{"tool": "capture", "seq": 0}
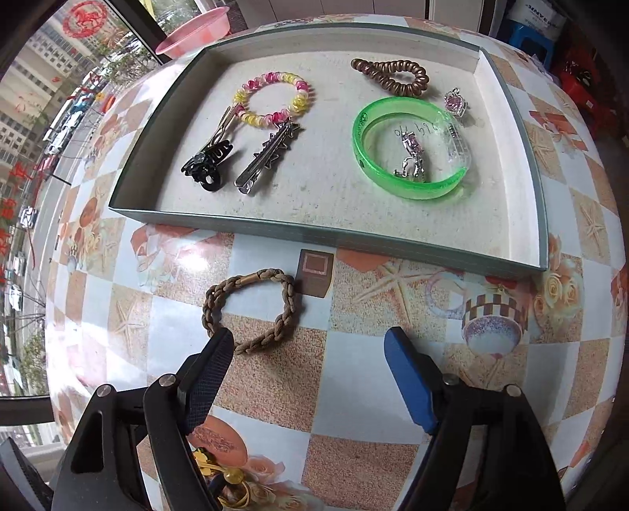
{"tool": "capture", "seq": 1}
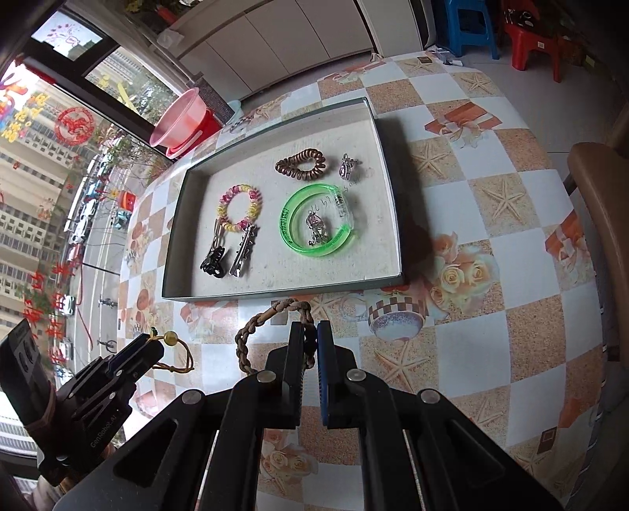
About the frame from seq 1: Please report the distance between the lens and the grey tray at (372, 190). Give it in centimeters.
22
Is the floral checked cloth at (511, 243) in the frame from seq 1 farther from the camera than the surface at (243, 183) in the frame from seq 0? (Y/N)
Y
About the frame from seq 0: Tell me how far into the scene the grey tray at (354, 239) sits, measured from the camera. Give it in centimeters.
11
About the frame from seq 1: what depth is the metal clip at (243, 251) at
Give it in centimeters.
26
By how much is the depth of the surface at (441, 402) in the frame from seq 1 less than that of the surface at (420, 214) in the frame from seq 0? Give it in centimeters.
7
